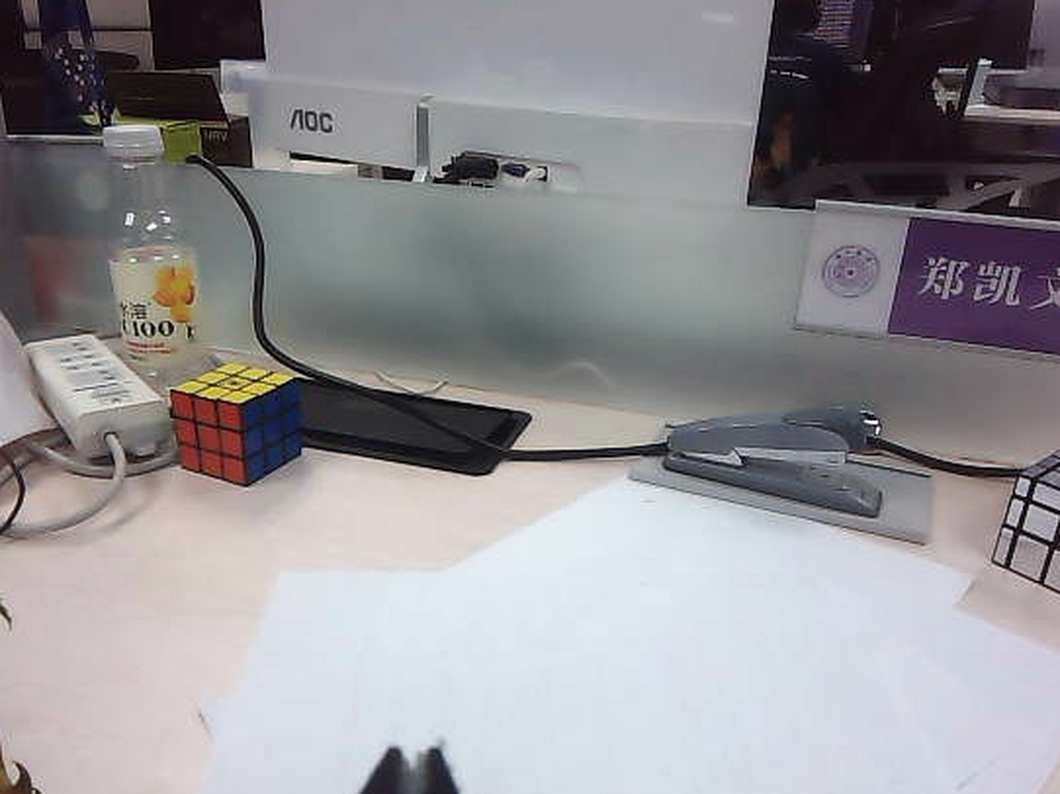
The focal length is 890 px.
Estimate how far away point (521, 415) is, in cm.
68.7
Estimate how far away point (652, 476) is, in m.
0.60
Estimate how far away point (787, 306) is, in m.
0.64
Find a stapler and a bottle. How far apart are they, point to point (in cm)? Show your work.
Stapler: pixel (777, 454), depth: about 56.8 cm
Bottle: pixel (155, 278), depth: about 67.7 cm
Offset across the image: about 45.6 cm
Depth offset = 67.7 - 56.8 = 10.9 cm
Total distance = sqrt(offset across the image^2 + depth offset^2) = sqrt(45.6^2 + 10.9^2) = 46.9 cm
